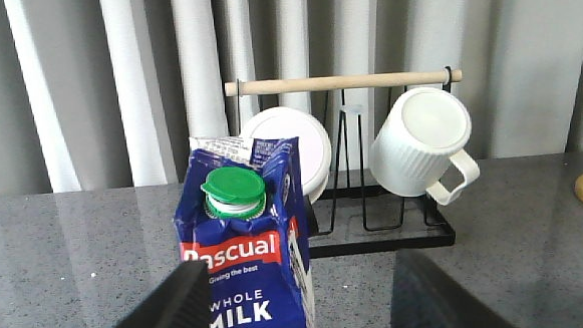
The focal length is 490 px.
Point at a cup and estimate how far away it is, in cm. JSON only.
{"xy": [424, 133], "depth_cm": 44.9}
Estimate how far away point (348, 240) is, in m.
0.538
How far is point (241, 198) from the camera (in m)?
0.239
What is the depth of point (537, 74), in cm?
67.3
